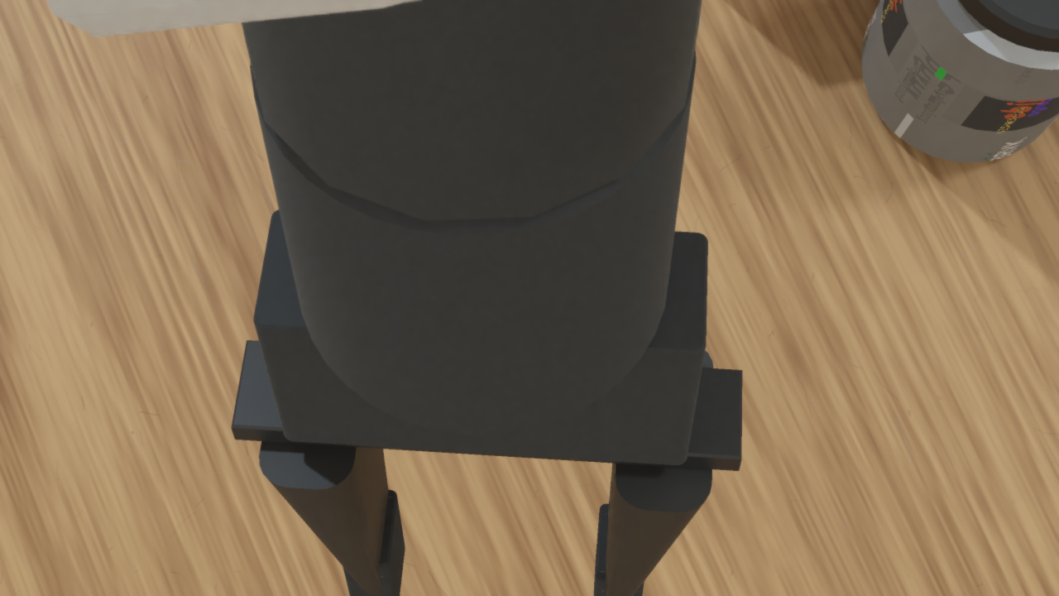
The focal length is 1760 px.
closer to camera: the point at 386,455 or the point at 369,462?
point at 369,462
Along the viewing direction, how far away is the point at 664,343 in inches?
11
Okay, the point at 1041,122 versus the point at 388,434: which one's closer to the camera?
point at 388,434
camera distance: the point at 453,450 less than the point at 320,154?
no
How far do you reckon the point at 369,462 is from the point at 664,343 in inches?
4
